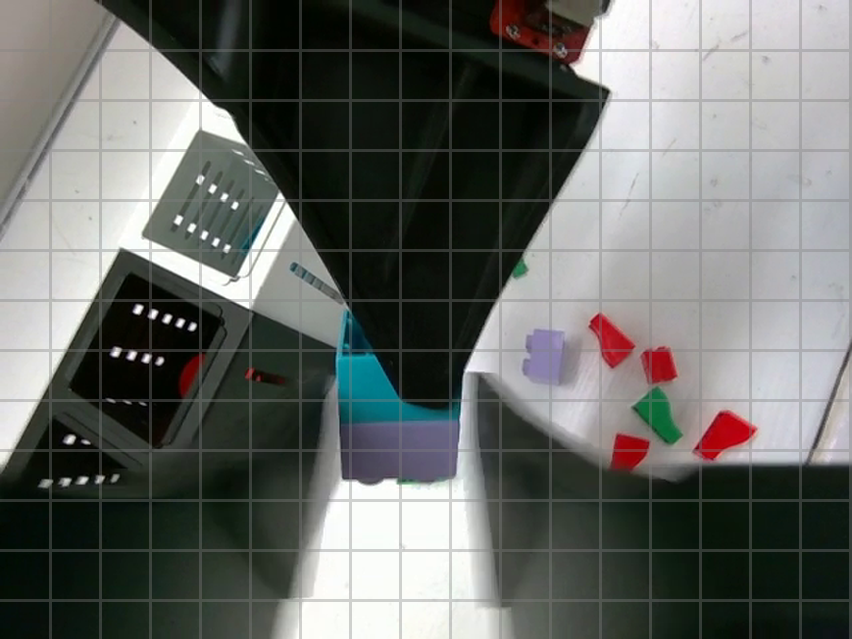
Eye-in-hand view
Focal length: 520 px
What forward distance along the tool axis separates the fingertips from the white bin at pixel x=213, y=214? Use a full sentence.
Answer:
Looking down the gripper's axis, the fingertips are behind the white bin at pixel x=213, y=214 by 7.7 inches.
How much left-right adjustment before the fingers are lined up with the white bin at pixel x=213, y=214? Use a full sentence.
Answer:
Centering the tool tip on the white bin at pixel x=213, y=214 calls for a sideways translation of 5.2 inches to the left.
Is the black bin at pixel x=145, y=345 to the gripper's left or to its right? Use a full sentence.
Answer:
To reach the black bin at pixel x=145, y=345, the hand has to go left.
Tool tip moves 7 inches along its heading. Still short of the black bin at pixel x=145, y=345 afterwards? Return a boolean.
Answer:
false
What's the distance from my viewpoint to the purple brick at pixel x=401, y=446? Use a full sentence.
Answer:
From the viewpoint of this photo, the purple brick at pixel x=401, y=446 is 5.4 inches away.
